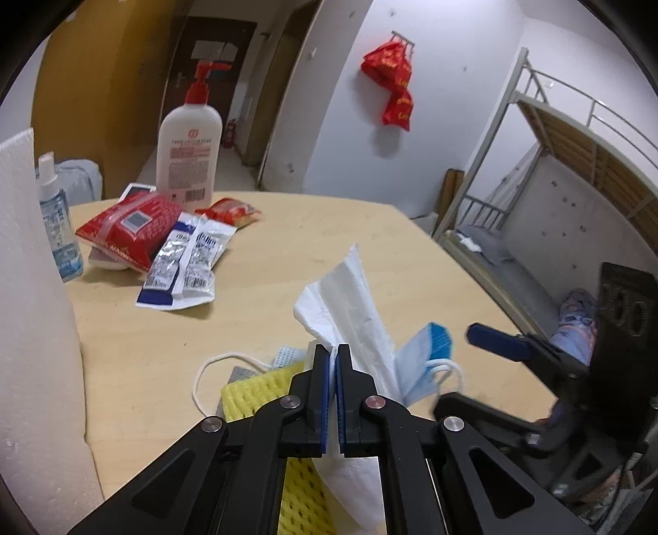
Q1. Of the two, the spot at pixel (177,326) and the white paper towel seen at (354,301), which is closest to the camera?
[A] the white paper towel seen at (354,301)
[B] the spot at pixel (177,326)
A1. [A]

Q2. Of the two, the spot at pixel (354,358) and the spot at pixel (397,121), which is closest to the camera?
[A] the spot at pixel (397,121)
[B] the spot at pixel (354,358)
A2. [B]

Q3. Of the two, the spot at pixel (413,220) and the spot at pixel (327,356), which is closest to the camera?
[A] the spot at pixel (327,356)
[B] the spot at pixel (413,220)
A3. [A]

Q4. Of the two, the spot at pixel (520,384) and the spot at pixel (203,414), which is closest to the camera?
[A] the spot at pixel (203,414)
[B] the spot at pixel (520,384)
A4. [A]

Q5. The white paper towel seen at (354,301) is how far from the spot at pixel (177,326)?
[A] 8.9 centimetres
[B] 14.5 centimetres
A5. [B]

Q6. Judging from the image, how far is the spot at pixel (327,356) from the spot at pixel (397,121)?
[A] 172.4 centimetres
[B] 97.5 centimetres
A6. [A]

